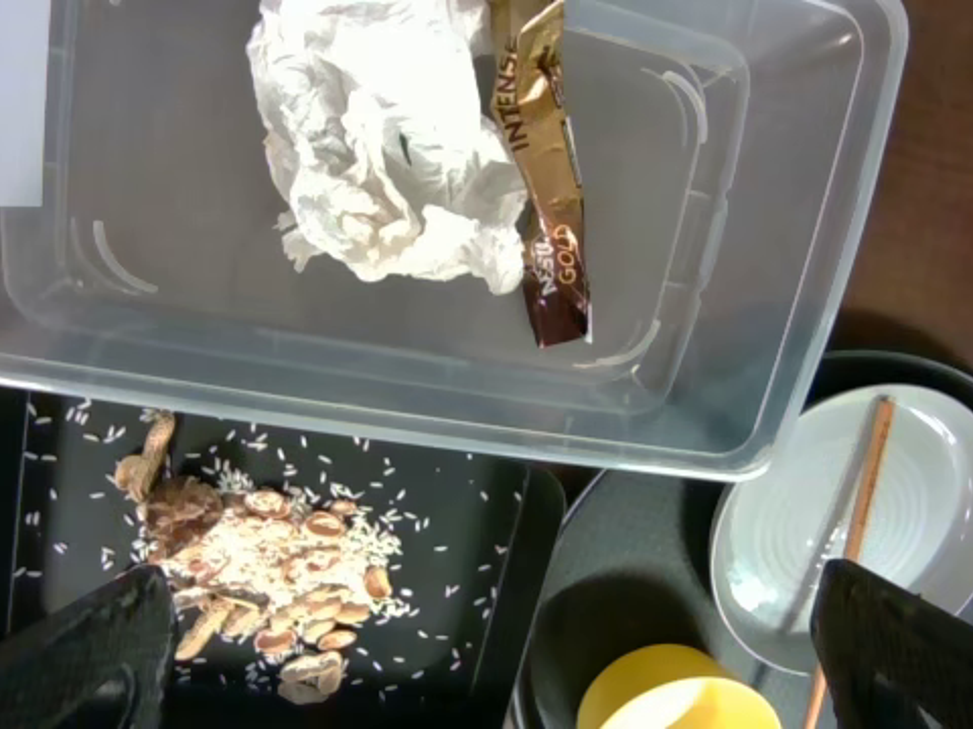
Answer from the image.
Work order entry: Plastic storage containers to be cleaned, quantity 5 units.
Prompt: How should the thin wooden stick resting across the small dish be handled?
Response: Grip it gently around its shaft and lift it slowly so that the dish beneath is not tipped.

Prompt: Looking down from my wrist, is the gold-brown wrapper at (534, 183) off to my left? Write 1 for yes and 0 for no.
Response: 0

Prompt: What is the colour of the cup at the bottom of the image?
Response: Yellow

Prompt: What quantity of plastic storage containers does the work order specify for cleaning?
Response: 5 units

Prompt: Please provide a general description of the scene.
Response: A translucent plastic container holding crumpled paper and an empty-looking sachet sits at the top of the view. Below it are a dark tray with scattered rice grains and nut shells, and a dark round vessel containing dishware and a slender stick. Dark gripper fingers are visible at the lower edges.

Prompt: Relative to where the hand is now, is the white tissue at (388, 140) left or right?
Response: Left

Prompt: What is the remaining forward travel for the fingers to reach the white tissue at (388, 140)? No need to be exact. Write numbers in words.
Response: Twenty-three centimetres

